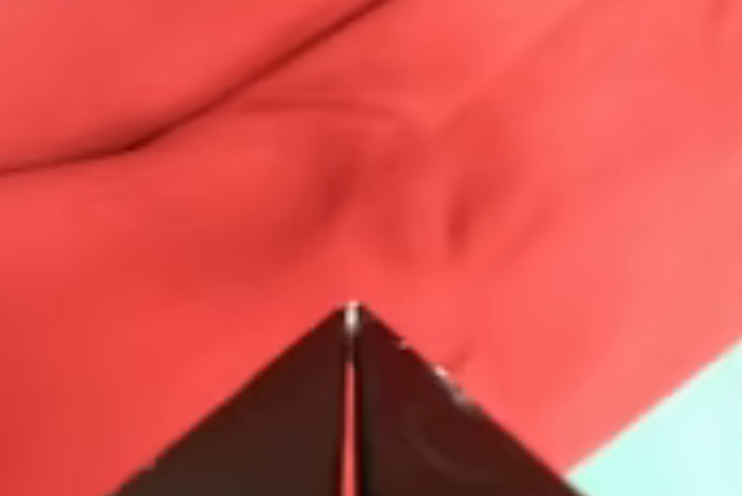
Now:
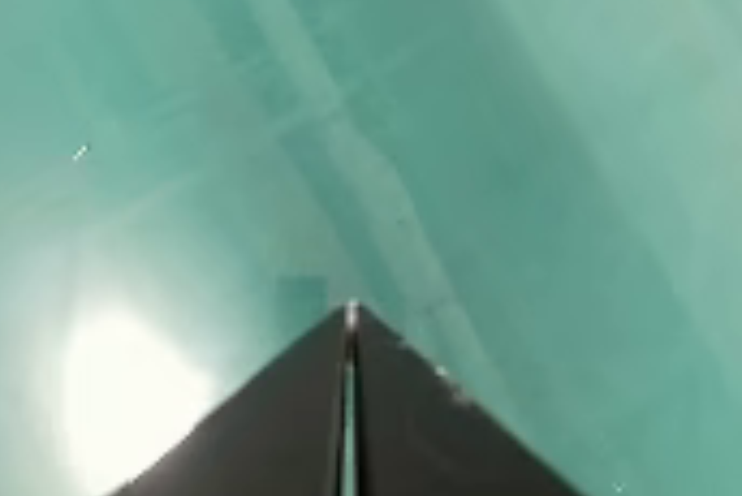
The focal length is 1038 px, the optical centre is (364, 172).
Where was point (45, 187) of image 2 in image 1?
out of view
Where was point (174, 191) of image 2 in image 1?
out of view
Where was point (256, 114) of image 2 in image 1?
out of view
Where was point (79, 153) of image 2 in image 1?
out of view
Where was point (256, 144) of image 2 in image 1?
out of view
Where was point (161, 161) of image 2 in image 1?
out of view
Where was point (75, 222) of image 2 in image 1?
out of view
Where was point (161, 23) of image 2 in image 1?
out of view
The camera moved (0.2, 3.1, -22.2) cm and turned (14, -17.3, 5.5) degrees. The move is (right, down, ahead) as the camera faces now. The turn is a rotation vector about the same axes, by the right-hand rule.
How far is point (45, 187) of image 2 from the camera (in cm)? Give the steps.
Match in image 1: out of view, so can't triangulate
Estimated depth: about 44.3 cm
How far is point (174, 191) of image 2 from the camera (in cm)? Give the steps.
Match in image 1: out of view, so can't triangulate
Estimated depth: about 44.5 cm
